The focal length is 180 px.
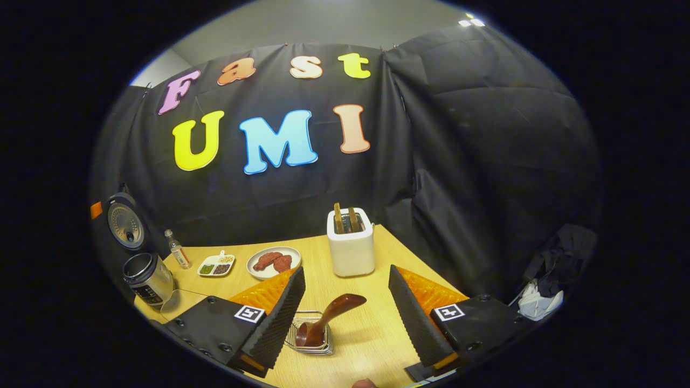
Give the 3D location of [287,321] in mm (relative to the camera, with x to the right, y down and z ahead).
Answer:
(-37, 88, 77)

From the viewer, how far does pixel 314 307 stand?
348 mm

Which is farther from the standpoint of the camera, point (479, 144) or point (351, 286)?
point (479, 144)

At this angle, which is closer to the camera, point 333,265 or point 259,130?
point 333,265

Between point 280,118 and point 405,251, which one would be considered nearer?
point 405,251

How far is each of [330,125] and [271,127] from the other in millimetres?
313

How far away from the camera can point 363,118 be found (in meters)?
0.921

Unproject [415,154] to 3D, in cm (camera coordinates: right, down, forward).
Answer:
(40.6, -28.3, 92.6)

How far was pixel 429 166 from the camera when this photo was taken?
852 mm

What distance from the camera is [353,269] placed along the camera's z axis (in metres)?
0.453

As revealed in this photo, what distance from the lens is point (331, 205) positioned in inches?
36.72

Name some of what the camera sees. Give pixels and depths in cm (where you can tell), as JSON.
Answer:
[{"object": "clear container", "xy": [180, 301]}, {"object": "wooden spoon", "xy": [330, 315], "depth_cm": 18.0}, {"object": "rice cooker", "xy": [144, 276]}, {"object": "wooden table", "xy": [388, 340]}, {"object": "wire chopstick holder", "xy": [310, 340]}, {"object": "small bottle", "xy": [175, 251]}]

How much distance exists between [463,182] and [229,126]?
3.946ft

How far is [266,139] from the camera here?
760mm

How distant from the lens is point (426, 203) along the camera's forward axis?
84.3 cm

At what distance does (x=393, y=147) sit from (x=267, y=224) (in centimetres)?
84.9

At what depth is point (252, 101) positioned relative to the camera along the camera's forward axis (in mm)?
691

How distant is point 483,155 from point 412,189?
1.582 feet
